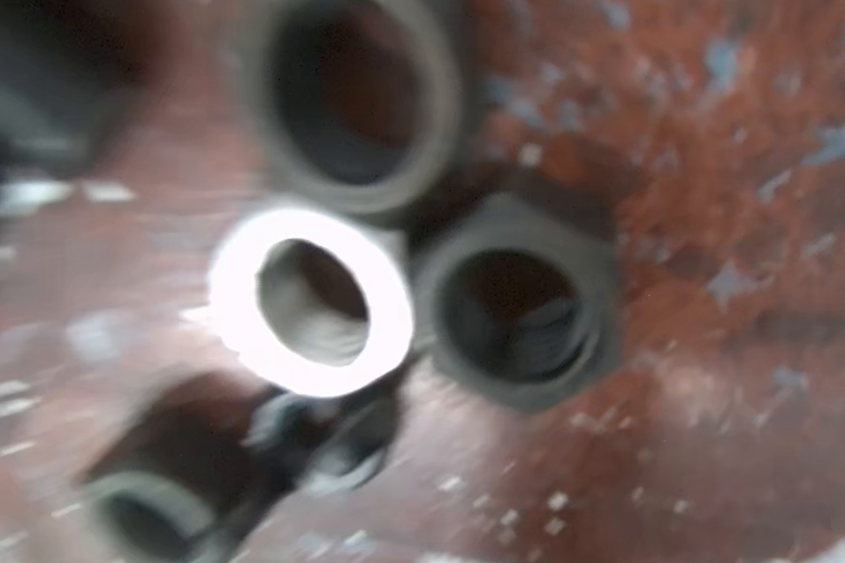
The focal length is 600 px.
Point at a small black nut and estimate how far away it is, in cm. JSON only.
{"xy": [514, 287], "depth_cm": 7.9}
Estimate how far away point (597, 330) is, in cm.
6.5
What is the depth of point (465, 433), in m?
0.093
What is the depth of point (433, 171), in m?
0.060
